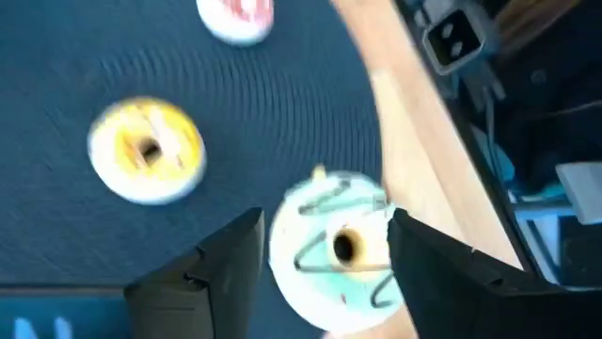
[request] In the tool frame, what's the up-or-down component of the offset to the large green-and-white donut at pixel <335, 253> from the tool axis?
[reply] down by 0.045 m
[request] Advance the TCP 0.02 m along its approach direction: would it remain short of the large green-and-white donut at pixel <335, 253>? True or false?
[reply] true
